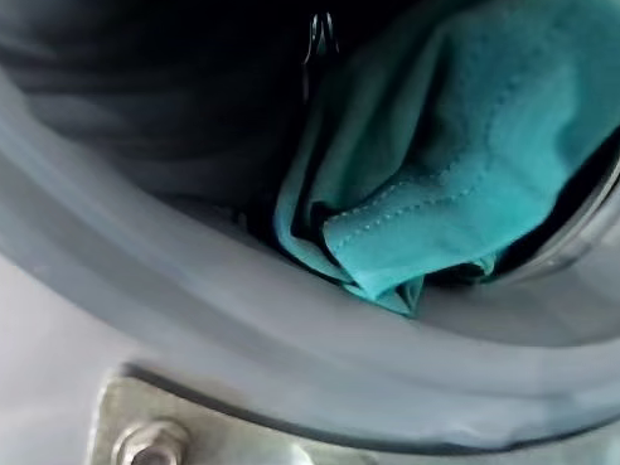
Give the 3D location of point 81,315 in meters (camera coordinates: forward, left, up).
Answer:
(0.069, 0.040, -0.015)

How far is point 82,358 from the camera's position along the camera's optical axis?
0.07m

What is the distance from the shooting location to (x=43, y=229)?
70 millimetres

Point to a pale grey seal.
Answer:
(188, 308)

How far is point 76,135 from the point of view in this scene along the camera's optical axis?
0.249 ft

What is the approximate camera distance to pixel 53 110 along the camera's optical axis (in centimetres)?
7.4

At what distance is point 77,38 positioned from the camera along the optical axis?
0.252 feet

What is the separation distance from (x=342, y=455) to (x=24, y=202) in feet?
0.23

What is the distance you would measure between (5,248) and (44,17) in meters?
0.04

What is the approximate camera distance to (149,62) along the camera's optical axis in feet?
0.27

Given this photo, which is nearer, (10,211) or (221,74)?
(10,211)

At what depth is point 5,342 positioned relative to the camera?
7.1 centimetres

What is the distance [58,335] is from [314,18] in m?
0.09

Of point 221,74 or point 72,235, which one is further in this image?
point 221,74

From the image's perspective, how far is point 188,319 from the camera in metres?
0.06

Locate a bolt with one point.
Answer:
(149, 454)

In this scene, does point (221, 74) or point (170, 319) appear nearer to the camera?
point (170, 319)

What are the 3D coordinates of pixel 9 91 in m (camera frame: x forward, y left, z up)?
(0.070, 0.050, 0.023)
